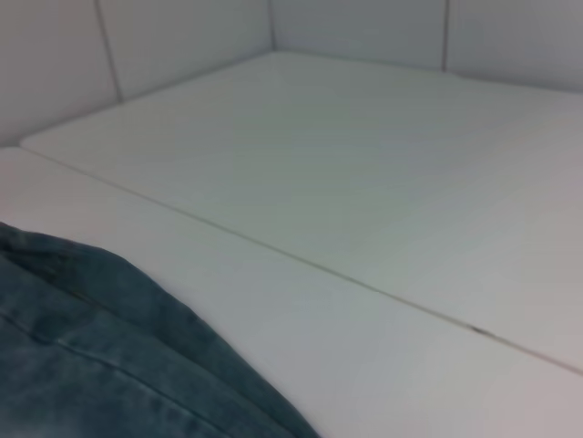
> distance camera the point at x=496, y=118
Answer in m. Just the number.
0.784
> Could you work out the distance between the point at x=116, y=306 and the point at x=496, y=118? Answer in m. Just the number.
0.591
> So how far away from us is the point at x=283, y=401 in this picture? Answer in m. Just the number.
0.342
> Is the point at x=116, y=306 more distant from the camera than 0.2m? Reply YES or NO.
YES
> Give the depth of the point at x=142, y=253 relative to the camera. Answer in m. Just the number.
0.522
